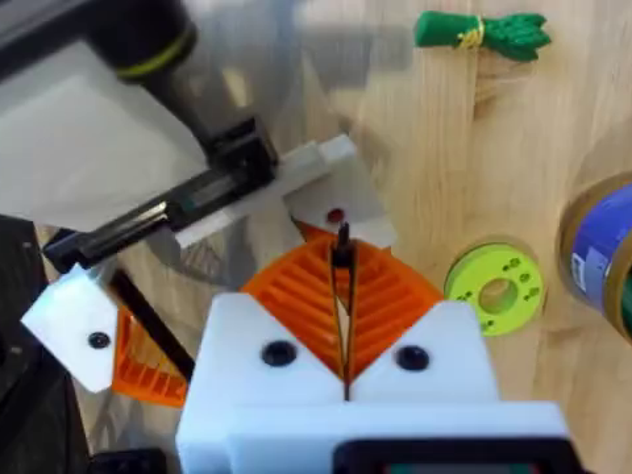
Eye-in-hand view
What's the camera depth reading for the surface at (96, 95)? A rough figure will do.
120 mm

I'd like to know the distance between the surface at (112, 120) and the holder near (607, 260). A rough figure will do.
361 mm

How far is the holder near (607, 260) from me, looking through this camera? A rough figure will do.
359 mm

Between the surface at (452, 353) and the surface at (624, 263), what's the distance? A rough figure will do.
271 mm

